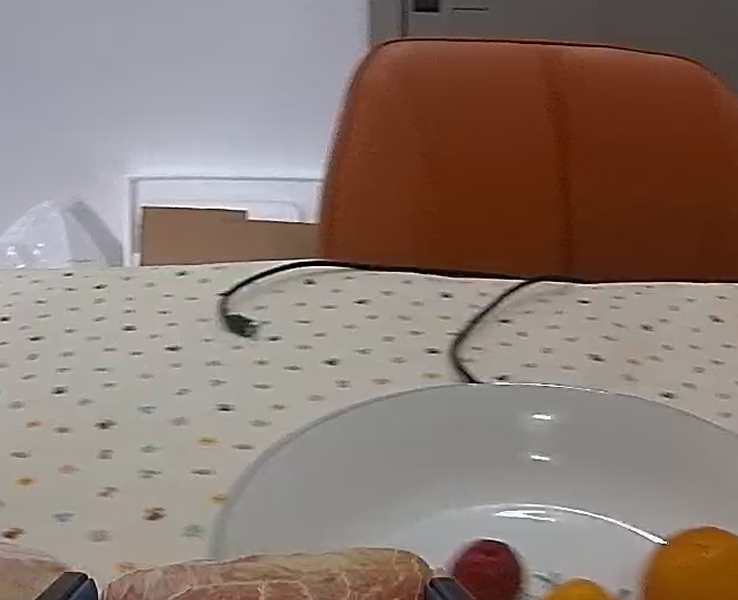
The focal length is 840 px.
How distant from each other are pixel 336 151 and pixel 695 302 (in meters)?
0.28

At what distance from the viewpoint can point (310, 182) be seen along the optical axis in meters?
1.78

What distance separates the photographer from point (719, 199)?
0.72 meters

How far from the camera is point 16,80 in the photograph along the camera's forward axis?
176.6 centimetres

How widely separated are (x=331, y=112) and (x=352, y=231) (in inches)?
46.98

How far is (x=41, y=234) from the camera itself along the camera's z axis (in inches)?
66.17

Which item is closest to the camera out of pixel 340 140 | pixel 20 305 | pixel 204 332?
pixel 204 332

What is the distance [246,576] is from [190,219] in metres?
1.69

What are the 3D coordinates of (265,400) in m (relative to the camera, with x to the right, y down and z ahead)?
(-0.049, 0.048, 0.400)

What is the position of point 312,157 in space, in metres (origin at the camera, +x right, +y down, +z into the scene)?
(-0.118, -0.306, 1.789)

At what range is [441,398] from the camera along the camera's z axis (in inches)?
12.88

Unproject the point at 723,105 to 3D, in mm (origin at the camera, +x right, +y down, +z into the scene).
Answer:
(332, -185, 724)

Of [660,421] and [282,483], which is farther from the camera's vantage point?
[660,421]

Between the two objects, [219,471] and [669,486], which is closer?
[669,486]

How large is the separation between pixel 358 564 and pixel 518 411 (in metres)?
0.20

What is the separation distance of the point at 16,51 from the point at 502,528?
5.882ft

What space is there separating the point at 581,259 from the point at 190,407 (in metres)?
0.45

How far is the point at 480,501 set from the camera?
308mm

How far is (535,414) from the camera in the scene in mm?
326

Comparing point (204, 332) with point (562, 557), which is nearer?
point (562, 557)

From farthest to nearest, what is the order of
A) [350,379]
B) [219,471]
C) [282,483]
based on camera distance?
[350,379], [219,471], [282,483]

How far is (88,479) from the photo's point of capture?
333 millimetres

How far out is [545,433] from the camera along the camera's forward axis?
32.3cm
